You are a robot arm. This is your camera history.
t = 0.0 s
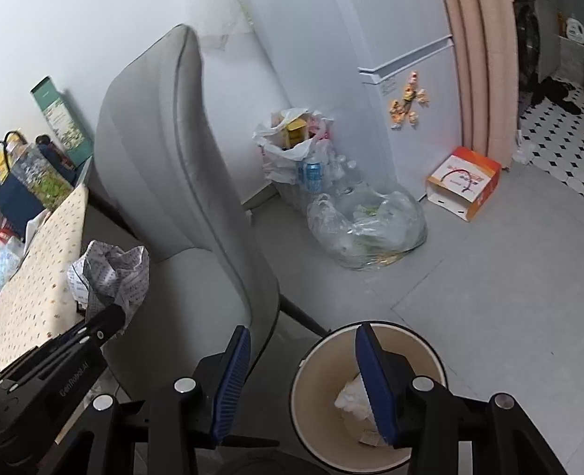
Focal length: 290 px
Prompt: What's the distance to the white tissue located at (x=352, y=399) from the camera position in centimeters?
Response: 55.1 cm

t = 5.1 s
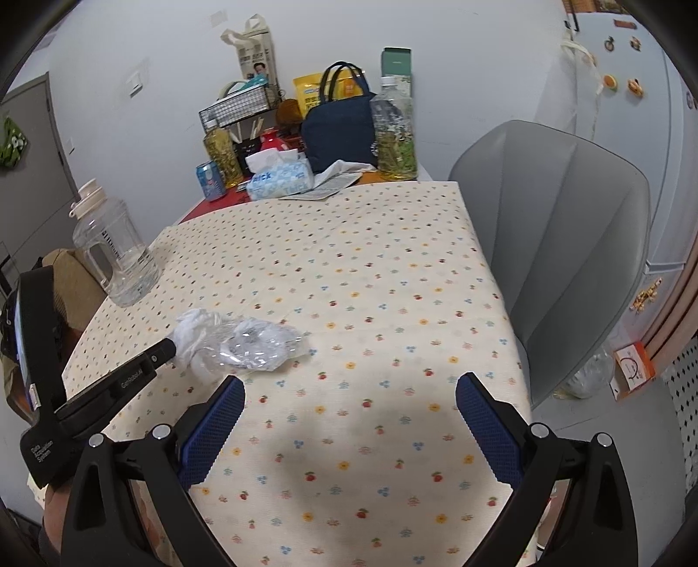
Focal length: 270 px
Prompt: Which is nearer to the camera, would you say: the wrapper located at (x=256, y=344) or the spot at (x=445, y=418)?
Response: the spot at (x=445, y=418)

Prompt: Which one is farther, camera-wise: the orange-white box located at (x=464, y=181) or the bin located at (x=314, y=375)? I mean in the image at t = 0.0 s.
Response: the orange-white box

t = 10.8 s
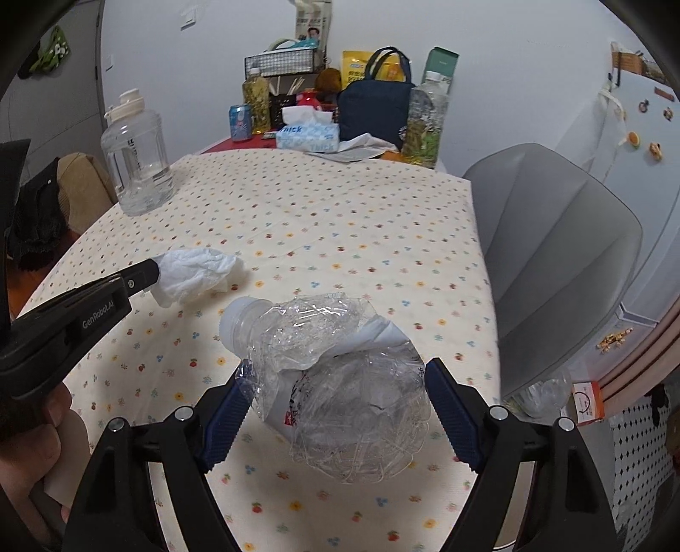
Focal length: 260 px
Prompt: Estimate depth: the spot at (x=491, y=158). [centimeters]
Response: 50.3 cm

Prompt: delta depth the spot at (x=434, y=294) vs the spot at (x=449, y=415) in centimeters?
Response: 18.0 cm

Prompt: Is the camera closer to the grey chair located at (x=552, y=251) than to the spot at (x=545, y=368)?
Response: no

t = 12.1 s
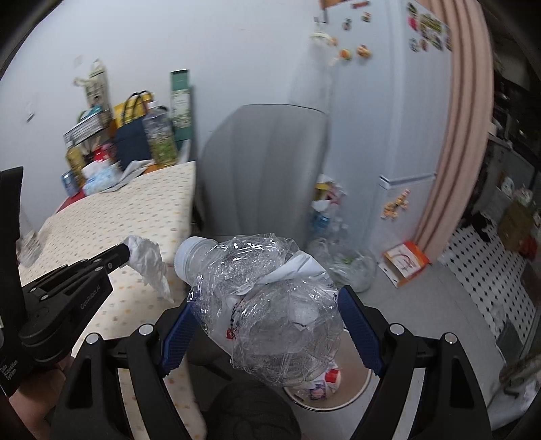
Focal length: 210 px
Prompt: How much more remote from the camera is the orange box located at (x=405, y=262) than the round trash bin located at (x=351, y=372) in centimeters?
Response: 48.6 cm

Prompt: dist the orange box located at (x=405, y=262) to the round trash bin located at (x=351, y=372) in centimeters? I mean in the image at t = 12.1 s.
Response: 76.7 cm

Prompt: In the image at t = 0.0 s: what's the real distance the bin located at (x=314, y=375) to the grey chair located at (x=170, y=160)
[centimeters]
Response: 40.9 cm

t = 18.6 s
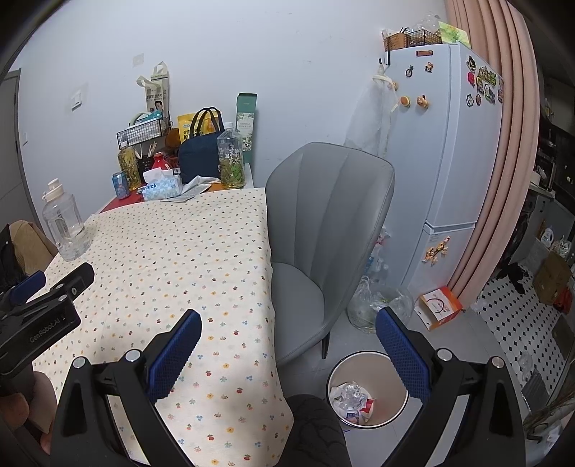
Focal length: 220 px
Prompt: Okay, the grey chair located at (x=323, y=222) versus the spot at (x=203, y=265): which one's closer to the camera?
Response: the spot at (x=203, y=265)

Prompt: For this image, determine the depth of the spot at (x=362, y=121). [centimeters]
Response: 102.9 cm

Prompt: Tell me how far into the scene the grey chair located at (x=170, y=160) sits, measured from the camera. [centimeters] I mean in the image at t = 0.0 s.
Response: 32.3 cm

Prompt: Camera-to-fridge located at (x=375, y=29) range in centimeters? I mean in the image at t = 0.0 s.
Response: 57.2 cm

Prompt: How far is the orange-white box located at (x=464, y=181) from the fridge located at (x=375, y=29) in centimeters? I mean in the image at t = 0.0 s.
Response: 63.1 cm

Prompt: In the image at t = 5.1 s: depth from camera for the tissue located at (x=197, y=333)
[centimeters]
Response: 21.2 cm

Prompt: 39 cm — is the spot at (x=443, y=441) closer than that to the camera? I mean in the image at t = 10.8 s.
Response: yes

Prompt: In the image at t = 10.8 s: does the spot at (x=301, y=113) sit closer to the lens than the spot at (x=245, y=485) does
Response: no

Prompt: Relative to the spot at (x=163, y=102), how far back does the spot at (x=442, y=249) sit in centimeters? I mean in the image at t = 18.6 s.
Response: 16.1 cm

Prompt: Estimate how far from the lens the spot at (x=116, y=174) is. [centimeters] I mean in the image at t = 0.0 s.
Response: 57.8 cm

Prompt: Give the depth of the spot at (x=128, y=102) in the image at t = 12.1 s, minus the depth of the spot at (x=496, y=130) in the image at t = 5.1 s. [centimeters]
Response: 7.9 cm

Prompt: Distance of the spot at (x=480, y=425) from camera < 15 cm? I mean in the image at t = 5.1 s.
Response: yes

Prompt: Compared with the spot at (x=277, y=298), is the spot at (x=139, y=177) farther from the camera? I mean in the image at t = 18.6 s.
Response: yes

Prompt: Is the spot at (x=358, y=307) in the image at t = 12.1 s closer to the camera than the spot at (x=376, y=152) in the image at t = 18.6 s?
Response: yes

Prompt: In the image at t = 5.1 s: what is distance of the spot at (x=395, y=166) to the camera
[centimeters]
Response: 51.8 cm

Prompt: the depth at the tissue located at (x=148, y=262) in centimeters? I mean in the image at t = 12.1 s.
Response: 19.4 cm

